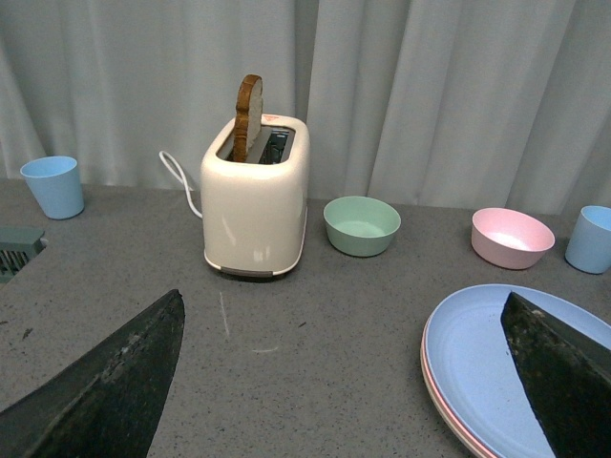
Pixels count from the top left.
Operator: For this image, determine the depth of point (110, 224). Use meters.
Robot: around 0.618 m
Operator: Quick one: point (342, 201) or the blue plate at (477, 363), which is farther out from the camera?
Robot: point (342, 201)
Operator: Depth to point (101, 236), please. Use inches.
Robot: around 23.2 in
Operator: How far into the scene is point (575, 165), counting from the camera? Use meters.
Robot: around 0.664 m
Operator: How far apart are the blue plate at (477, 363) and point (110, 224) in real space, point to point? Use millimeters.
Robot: around 568 mm
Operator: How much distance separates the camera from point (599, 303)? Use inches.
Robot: around 20.4 in
